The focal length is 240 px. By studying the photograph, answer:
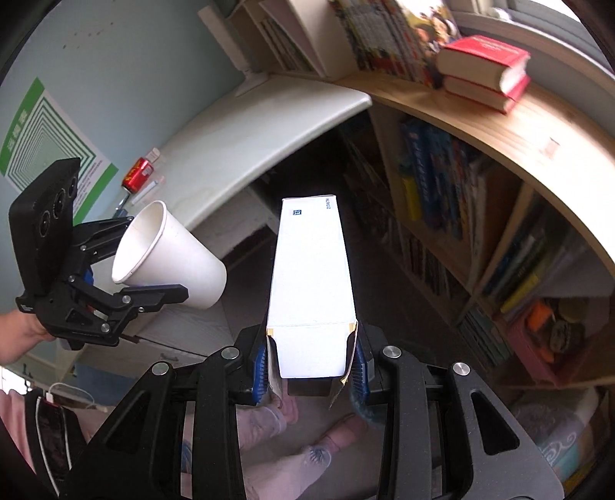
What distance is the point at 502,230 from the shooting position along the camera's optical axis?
0.31 metres

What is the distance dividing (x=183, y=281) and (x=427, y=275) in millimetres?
815

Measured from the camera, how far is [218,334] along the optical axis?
3.248ft

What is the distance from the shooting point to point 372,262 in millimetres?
992

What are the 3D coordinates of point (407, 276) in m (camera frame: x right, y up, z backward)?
(0.393, -0.104, -0.896)

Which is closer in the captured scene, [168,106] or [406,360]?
[406,360]

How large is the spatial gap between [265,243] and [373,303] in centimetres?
67.9

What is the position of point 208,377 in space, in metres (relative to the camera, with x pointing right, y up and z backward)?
(-0.032, -0.040, -0.062)

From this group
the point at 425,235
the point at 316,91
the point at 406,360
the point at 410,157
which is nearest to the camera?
the point at 406,360

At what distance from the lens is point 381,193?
66.9 centimetres

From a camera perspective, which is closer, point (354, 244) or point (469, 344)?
point (469, 344)

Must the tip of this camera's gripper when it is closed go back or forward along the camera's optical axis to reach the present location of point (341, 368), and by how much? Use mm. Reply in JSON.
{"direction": "back", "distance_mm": 49}

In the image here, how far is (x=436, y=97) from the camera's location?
256mm

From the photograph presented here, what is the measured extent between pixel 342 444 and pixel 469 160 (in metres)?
0.94

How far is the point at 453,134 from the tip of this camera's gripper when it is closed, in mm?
268

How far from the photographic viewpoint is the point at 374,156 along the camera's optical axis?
1.968 ft

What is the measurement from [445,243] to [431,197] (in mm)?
127

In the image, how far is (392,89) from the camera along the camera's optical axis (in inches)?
11.97

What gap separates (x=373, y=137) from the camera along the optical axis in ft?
1.89

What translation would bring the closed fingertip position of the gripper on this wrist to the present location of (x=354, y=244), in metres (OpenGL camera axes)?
(0.188, 0.063, -0.864)

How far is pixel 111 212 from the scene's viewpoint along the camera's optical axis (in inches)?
28.13

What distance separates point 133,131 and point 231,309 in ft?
3.21

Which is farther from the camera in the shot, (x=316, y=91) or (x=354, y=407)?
(x=354, y=407)

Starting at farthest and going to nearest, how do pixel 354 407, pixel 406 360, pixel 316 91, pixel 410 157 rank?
pixel 354 407 → pixel 410 157 → pixel 316 91 → pixel 406 360

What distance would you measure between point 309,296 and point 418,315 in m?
0.85

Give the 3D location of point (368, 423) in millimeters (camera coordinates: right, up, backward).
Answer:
(213, -628, -670)

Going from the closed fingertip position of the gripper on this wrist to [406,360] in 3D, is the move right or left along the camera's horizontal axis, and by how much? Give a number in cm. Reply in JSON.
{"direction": "right", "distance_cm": 3.2}
